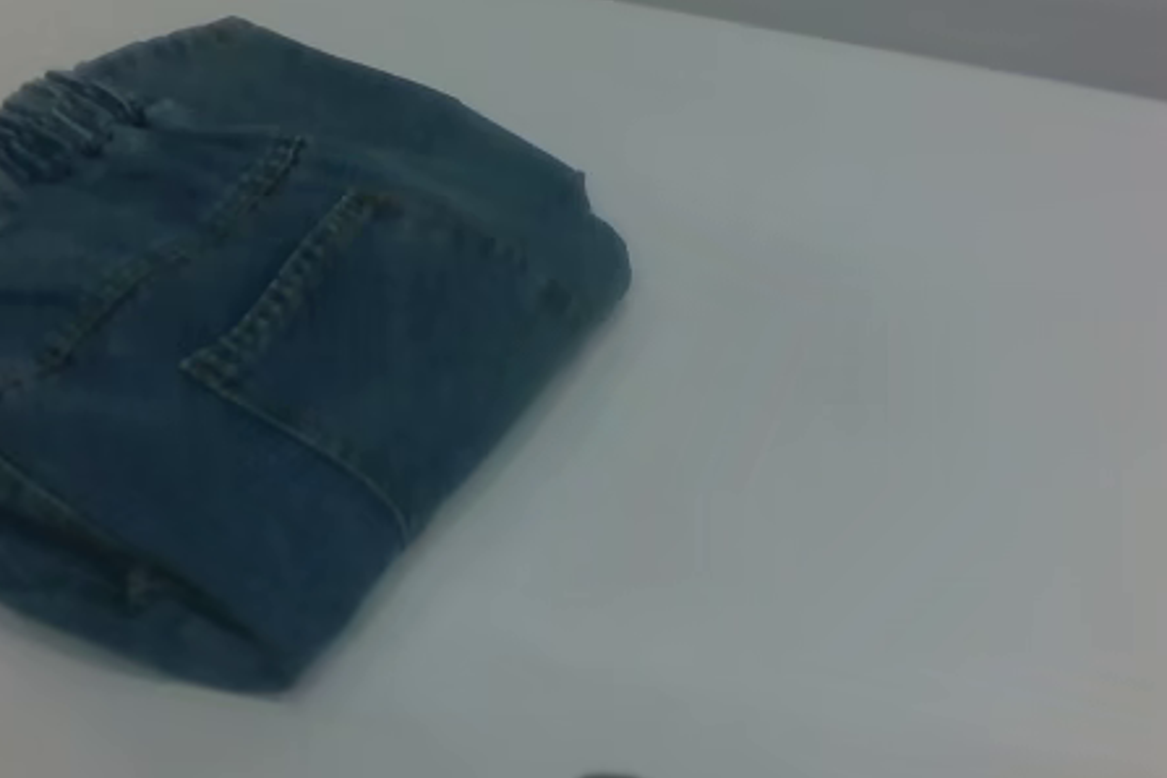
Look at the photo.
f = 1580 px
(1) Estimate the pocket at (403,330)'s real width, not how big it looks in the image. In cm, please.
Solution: Approximately 10.2 cm.
